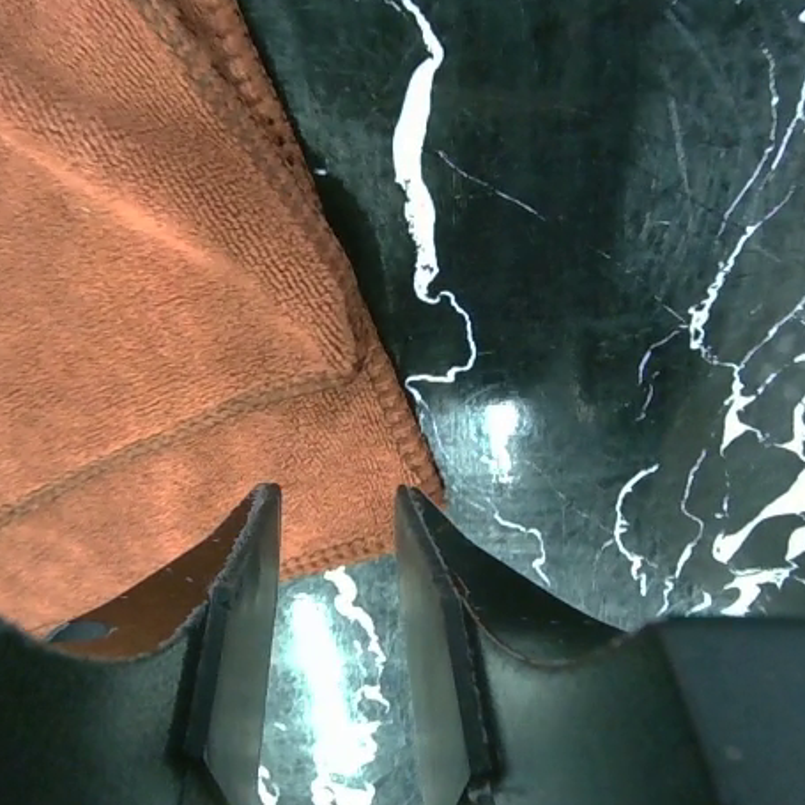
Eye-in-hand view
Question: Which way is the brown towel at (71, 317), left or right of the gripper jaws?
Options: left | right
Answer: left

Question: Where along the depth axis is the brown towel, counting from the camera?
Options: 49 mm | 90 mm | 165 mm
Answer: 165 mm

